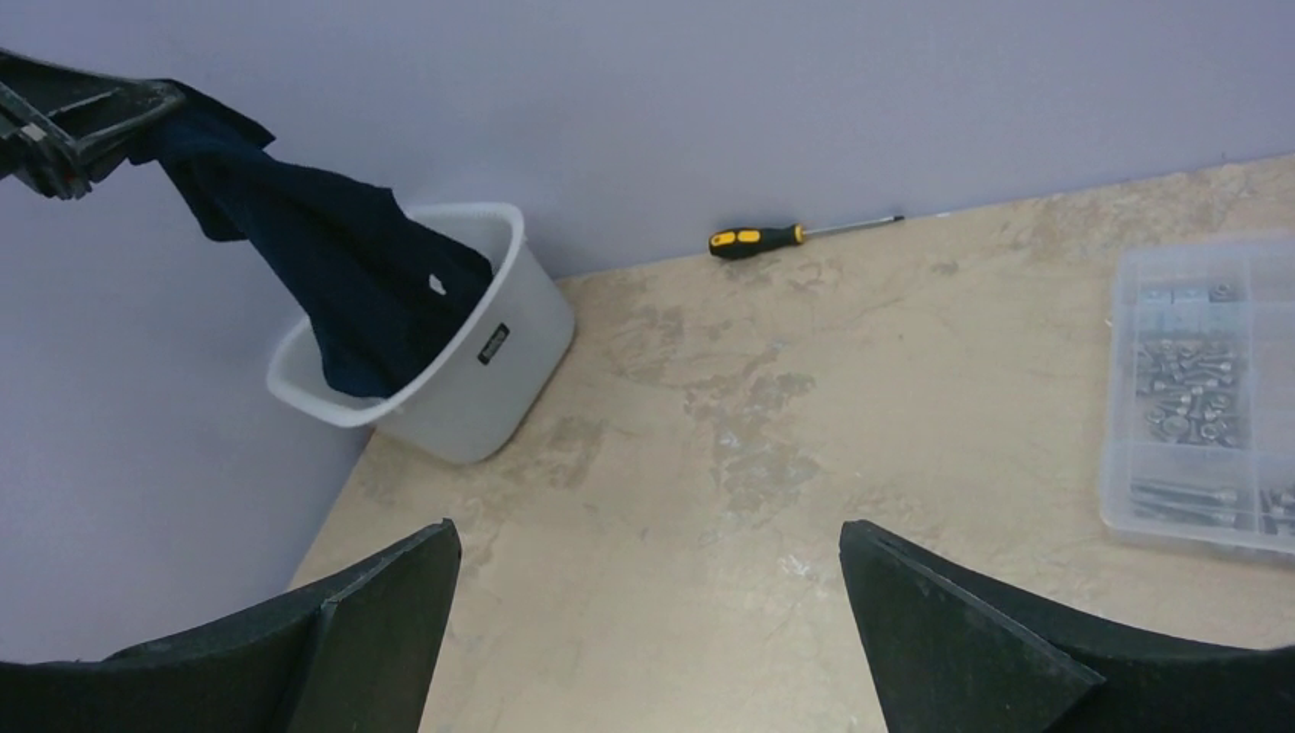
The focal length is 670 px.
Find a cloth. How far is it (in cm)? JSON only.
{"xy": [362, 263], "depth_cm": 57.4}
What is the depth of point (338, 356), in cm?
61.2
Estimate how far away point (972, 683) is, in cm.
8.6
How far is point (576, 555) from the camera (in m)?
0.59
